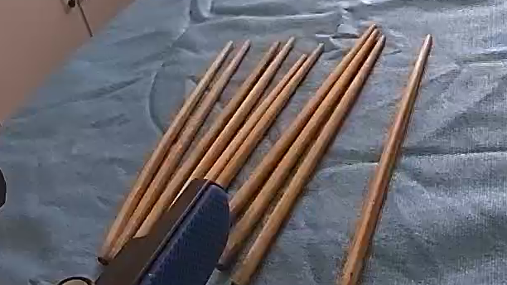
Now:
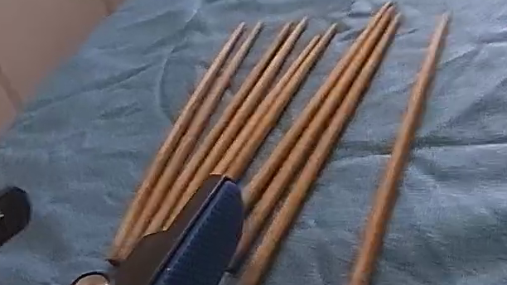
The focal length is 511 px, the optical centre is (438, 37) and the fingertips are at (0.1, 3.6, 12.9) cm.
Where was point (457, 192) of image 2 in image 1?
[444, 196]
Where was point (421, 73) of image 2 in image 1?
[406, 89]
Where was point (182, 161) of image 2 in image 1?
[173, 167]
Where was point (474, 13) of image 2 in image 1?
[456, 36]
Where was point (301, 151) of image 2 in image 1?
[290, 159]
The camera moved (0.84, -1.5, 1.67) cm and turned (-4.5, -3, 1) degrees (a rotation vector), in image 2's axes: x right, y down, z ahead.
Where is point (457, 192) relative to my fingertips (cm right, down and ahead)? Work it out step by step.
Same point in image 1: (444, 196)
Lens distortion: small
Without the rotation = (444, 196) rotated by (4.5, 3, -1) degrees = (473, 153)
Parallax in y = 153 - 192 = -39 px
Pixels from centre = 153 - 37 = 116 px
Depth = (focal length * move down - pixels from centre * move ahead) / parallax = (511 * (-1.5) - 116 * 1.67) / (-39) = (-766.5 - 193.72) / (-39) = -960.22 / (-39) = 24.6 cm
Right of the camera: about 1.0 cm
Down from the camera: about 7.7 cm
Offset = (right, down, depth) - fingertips = (1.0, 7.7, 24.6) - (0.1, 3.6, 12.9) = (0.9, 4.1, 11.7) cm
Would the fingertips close on that exact spot? no
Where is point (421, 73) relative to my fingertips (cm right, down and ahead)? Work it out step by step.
Same point in image 1: (406, 89)
Lens distortion: small
Without the rotation = (406, 89) rotated by (4.5, 3, -1) degrees = (433, 49)
Parallax in y = 49 - 73 = -24 px
Pixels from centre = 49 - 37 = 12 px
Depth = (focal length * move down - pixels from centre * move ahead) / parallax = (511 * (-1.5) - 12 * 1.67) / (-24) = (-766.5 - 20.04) / (-24) = -786.54 / (-24) = 32.8 cm
Right of the camera = (x - centre x) * depth / focal length = (421 - 438) * 32.8 / 511 = -1.1 cm
Down from the camera = (y - centre y) * depth / focal length = (73 - 37) * 32.8 / 511 = 2.3 cm
Offset = (right, down, depth) - fingertips = (-1.1, 2.3, 32.8) - (0.1, 3.6, 12.9) = (-1.2, -1.3, 19.9) cm
Would the fingertips close on that exact spot? no
